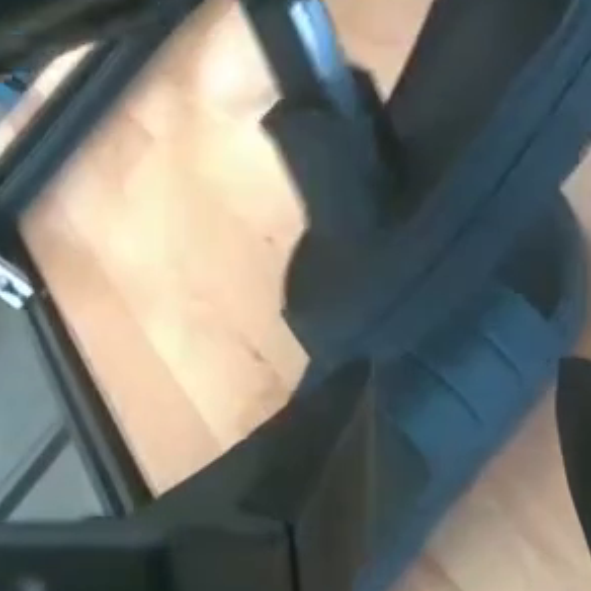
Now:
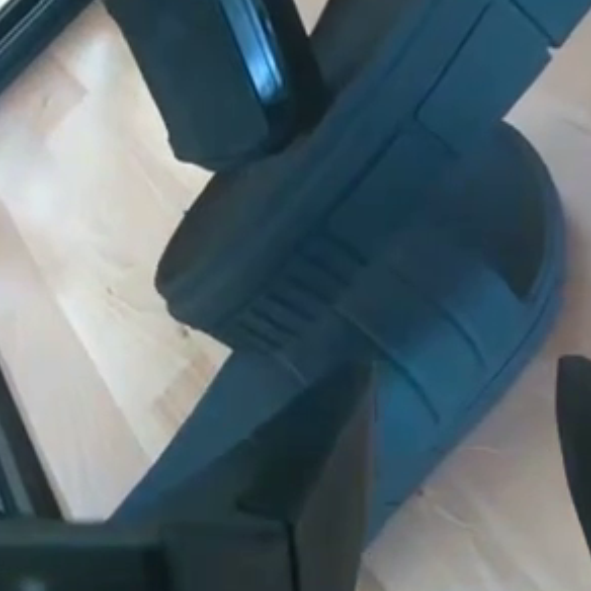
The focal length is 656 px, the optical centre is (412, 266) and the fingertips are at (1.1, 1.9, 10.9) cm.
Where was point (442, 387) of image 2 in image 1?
[485, 399]
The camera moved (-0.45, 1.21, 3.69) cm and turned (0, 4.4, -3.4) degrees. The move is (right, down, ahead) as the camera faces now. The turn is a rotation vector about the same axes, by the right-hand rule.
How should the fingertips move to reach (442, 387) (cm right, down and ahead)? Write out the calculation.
Match in image 1: (485, 399)
Lens distortion: small
Without the rotation = (485, 399) rotated by (0, -4.4, 3.4) degrees = (426, 401)
Disparity in x = 426 − 442 = -16 px
Pixels from centre = 426 − 412 = 14 px
Depth = (focal length × move right − pixels from centre × move ahead) ÷ disparity = (656 × (-0.45) − 14 × 3.69) ÷ (-16) = (-295.2 − 51.66) ÷ (-16) = -346.86 ÷ (-16) = 21.7 cm
Right of the camera = (x − centre x) × depth ÷ focal length = (442 − 412) × 21.7 ÷ 656 = 1.0 cm
Down from the camera = (y − centre y) × depth ÷ focal length = (387 − 266) × 21.7 ÷ 656 = 4.0 cm
Offset = (right, down, depth) − fingertips = (1.0, 4.0, 21.7) − (1.1, 1.9, 10.9) = (-0.1, 2.1, 10.8) cm
Is that point where the fingertips would close? no
